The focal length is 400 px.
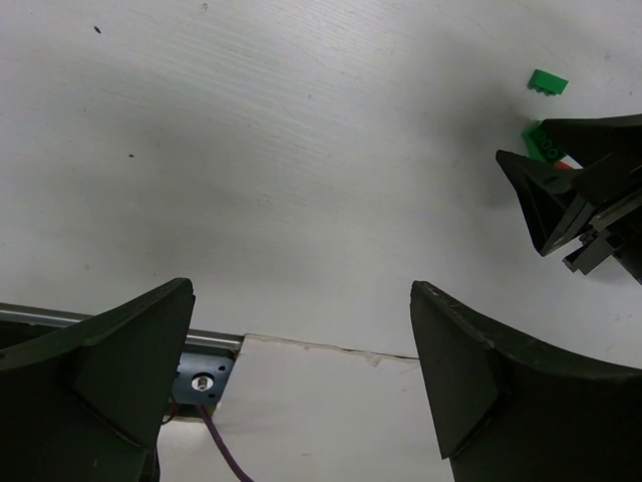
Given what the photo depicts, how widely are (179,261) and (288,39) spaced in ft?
0.57

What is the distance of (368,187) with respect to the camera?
293 millimetres

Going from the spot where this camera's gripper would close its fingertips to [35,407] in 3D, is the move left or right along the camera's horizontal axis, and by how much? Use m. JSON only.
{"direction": "left", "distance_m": 0.043}

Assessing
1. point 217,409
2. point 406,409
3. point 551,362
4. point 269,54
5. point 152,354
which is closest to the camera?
point 551,362

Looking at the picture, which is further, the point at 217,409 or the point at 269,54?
the point at 217,409

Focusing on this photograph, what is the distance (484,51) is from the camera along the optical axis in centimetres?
25.4

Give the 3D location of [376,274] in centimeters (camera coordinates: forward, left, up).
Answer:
(34.2, -5.5, -2.6)

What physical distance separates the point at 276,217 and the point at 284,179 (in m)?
0.03

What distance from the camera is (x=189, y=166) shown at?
0.26 meters

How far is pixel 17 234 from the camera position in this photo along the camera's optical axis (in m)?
0.26

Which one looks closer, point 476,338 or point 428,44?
point 476,338

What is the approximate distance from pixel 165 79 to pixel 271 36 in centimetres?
6.7

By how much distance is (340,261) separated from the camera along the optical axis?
0.33 m

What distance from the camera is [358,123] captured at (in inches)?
10.45

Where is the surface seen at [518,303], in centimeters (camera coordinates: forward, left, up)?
(39.8, -20.8, -6.0)

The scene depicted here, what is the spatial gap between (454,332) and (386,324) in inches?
11.18

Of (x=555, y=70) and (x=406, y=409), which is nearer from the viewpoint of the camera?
(x=555, y=70)

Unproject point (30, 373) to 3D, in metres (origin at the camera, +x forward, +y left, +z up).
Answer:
(0.067, 0.048, -0.022)

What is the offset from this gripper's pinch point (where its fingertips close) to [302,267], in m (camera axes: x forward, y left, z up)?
(0.173, 0.004, -0.002)

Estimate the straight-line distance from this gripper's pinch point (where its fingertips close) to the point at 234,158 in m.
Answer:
0.14

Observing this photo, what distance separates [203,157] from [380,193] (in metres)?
0.13

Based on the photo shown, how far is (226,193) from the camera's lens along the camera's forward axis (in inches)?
10.84

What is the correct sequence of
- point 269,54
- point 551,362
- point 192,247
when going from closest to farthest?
point 551,362 < point 269,54 < point 192,247

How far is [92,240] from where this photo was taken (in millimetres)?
276

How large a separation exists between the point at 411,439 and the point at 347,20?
47.5 centimetres

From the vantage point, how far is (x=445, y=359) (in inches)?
4.27

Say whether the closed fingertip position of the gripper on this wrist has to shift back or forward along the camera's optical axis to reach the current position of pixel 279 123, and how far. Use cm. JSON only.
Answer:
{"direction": "forward", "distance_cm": 10.6}
